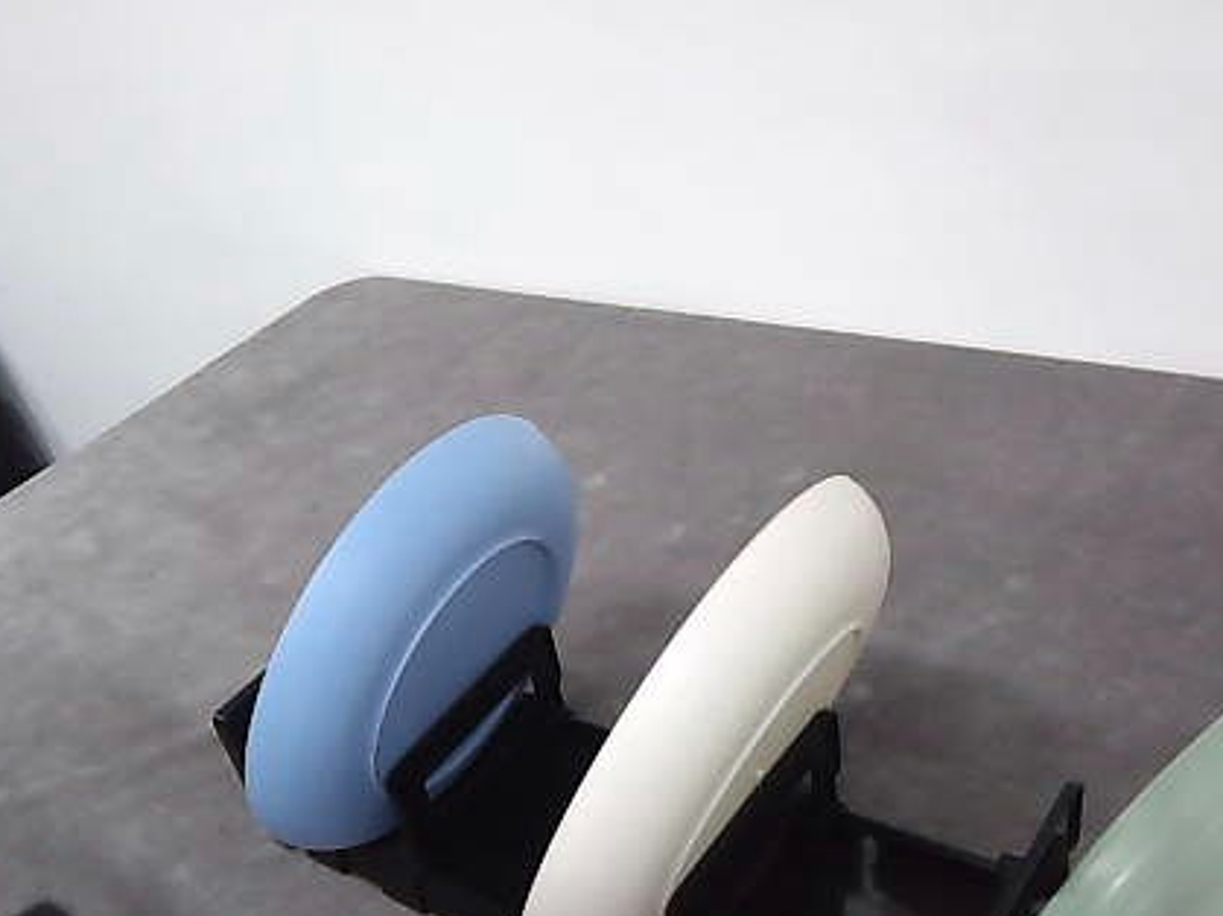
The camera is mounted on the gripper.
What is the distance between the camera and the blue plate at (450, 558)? 47.9 centimetres
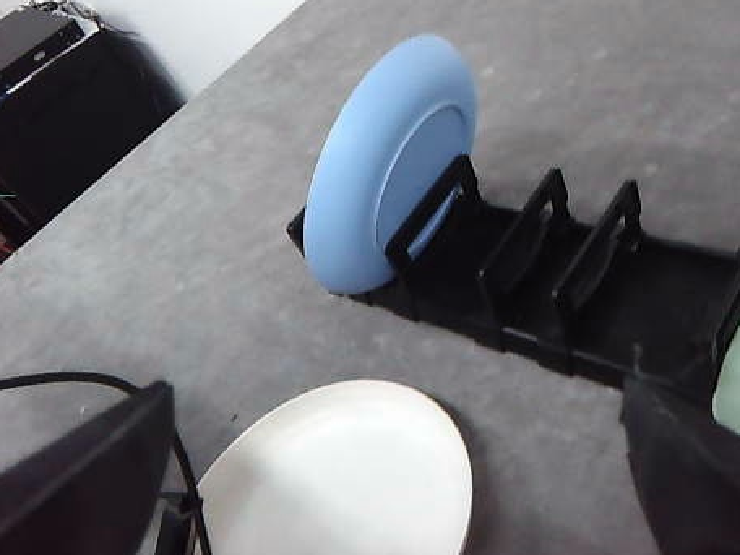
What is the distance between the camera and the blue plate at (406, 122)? 47.1 centimetres
